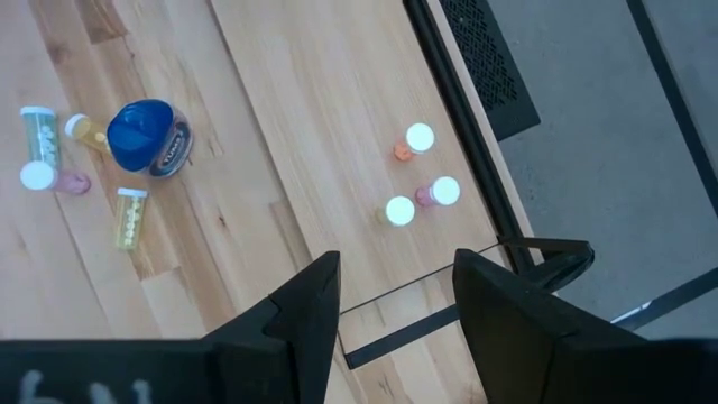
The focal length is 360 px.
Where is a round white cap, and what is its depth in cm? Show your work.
Location: (38, 173)
Edge pixels: (39, 162), (39, 190)
Span in the image = 190 − 162 = 28 px
Actual span ≈ 2.5 cm
Distance from the camera = focal length × actual span ÷ span in the image = 360 × 2.5 ÷ 28 = 32.1 cm
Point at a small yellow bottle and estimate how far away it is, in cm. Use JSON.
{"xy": [83, 130], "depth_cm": 37.3}
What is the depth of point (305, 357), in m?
0.067
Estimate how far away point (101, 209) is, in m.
0.387
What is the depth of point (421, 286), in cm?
43.1
